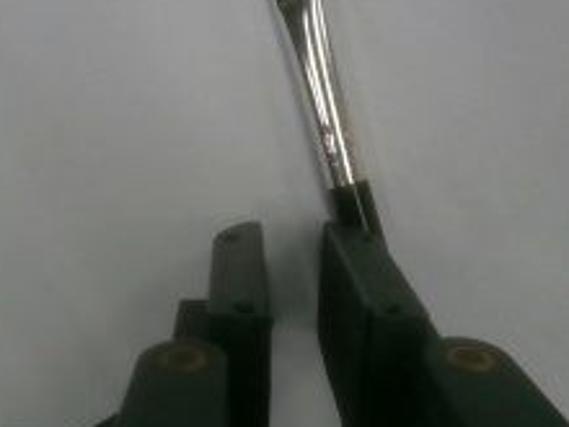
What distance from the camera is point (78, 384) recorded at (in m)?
0.12

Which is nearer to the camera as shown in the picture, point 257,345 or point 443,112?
point 257,345

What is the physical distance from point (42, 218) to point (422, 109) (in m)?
0.08

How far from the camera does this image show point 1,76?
114mm

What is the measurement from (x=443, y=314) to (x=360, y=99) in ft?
0.16

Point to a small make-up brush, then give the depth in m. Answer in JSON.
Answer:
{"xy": [319, 86], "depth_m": 0.117}

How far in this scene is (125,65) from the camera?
0.12 metres

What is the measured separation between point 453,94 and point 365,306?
6.3 cm

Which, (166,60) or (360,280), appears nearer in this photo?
(360,280)

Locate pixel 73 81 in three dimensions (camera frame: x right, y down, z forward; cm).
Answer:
(-4.4, -2.8, 11.5)

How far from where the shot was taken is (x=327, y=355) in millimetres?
93

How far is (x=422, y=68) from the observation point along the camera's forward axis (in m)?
0.12

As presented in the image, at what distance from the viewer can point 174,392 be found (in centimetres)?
6.2

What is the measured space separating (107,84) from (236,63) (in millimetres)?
27

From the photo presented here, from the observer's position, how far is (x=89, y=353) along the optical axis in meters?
0.12

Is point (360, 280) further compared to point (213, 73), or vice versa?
point (213, 73)

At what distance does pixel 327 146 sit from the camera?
0.12 meters

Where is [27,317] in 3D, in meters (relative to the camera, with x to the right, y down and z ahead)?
(-0.057, 0.023, 0.119)
